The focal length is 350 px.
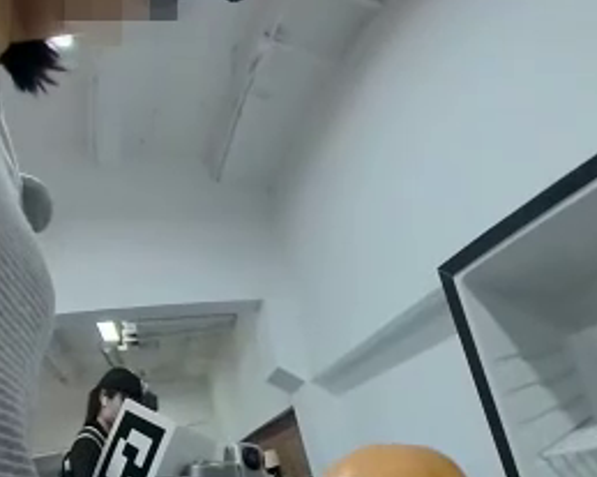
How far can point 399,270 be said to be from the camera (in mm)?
1473

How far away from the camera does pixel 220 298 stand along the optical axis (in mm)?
2517

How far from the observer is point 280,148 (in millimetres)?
2876

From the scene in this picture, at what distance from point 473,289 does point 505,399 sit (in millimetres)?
138

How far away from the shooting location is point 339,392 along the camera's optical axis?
2.143 m

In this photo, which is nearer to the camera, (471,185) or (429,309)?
(471,185)

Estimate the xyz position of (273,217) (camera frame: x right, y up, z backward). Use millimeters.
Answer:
(-199, 163, -3026)

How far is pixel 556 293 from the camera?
396 millimetres

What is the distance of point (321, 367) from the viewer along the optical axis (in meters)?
2.129

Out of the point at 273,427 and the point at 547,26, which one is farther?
the point at 273,427

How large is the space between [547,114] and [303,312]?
188.9 cm

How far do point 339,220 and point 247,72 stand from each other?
46.61 inches

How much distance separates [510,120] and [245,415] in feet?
12.600

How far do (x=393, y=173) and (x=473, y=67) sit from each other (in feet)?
1.866

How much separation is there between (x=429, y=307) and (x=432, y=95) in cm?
88.4

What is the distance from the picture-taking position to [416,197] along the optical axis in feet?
4.657

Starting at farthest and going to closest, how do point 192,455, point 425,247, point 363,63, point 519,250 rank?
point 363,63
point 425,247
point 519,250
point 192,455

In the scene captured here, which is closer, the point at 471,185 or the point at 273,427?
the point at 471,185

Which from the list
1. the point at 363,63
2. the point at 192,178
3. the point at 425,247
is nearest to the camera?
the point at 425,247

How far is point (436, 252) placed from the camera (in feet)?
4.167

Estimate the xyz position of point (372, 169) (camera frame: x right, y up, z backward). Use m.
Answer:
(0.338, 0.343, -1.759)

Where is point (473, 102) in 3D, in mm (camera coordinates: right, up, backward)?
(568, 522, -1170)

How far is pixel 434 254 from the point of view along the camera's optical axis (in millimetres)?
1279
